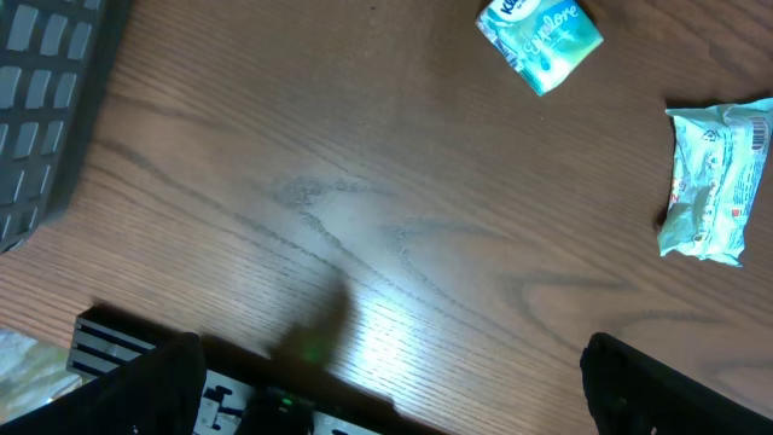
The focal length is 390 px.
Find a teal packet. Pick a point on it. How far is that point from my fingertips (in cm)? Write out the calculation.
Where the fingertips would meet: at (384, 357), depth ≈ 9.5 cm
Teal packet: at (722, 132), depth ≈ 29.9 cm
Forward = object depth - fingertip depth = 29.9 - 9.5 = 20.4 cm
Right of the fingertips ≈ 25.9 cm
Down from the fingertips ≈ -10.0 cm
Distance = √(forward² + right² + down²) = √(20.4² + 25.9² + (-10.0)²) = 34.5 cm
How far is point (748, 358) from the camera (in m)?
0.348
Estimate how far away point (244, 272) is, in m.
0.347
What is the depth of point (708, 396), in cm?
6.4
